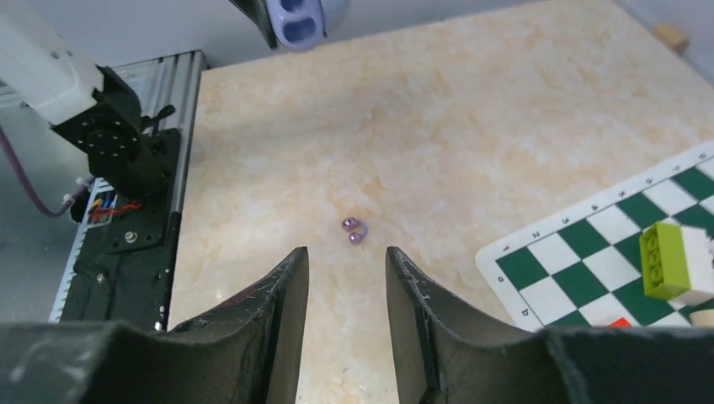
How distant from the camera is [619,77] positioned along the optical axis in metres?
0.497

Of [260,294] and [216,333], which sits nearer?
[216,333]

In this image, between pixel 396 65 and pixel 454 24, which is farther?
pixel 454 24

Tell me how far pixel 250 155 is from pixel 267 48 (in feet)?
0.959

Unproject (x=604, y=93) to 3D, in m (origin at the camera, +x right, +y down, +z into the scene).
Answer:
(0.332, -0.148, 0.483)

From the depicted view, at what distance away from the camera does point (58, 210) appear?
479 millimetres

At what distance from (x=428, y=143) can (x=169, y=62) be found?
0.498 meters

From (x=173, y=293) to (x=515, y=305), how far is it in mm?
354

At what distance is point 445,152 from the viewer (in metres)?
0.460

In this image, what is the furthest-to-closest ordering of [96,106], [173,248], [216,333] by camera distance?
[173,248] → [96,106] → [216,333]

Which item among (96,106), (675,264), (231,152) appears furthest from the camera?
(231,152)

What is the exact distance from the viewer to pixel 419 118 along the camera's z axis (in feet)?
1.636

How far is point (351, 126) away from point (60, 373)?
1.614ft

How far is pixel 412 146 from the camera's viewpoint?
0.471 m

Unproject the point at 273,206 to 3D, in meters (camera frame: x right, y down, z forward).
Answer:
(-0.103, 0.003, 0.445)

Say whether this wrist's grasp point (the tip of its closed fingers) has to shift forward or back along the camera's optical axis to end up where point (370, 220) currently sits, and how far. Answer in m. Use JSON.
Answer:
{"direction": "forward", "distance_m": 0.268}

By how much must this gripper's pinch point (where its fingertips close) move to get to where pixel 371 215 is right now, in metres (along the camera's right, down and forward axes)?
(0.021, -0.008, 0.272)

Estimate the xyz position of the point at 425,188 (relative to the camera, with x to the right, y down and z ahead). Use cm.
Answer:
(8.1, -1.9, 43.3)

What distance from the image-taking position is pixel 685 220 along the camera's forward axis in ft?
1.210

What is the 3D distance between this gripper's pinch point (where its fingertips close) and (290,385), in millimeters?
59

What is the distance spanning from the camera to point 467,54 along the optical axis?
1.858ft

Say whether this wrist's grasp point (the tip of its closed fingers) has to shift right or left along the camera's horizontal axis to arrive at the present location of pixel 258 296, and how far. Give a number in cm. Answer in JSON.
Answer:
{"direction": "left", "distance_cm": 2.1}

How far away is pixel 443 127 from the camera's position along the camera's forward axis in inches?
19.06

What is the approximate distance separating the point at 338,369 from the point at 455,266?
0.502 ft

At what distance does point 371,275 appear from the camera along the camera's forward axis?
1.243 feet

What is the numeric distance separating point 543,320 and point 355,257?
19.0 cm

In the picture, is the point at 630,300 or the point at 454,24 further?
the point at 454,24
